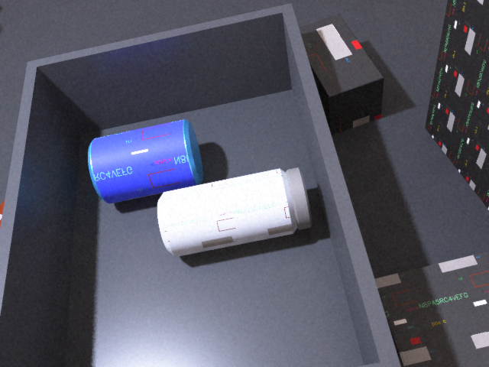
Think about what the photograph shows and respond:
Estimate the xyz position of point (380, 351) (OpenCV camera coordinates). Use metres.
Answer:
(0.091, 0.112, 0.352)

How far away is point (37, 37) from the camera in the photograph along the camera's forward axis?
81.5 cm

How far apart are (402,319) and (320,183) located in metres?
0.149

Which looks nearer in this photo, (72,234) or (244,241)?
(244,241)

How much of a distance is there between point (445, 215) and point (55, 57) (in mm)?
450

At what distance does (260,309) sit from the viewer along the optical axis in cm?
50.5

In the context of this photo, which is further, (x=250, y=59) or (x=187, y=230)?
(x=250, y=59)

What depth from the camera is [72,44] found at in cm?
79.1

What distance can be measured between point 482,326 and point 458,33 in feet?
0.833

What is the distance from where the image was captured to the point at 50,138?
580 mm

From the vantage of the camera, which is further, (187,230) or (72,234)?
(72,234)

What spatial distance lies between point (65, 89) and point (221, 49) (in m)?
0.187

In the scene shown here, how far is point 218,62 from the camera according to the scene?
24.04 inches

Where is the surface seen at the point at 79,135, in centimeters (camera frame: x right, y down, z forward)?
(-21.0, -6.1, 67.3)

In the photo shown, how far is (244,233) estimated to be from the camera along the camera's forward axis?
1.664 feet

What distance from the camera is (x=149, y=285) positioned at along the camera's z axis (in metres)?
0.539

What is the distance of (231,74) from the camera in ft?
2.061
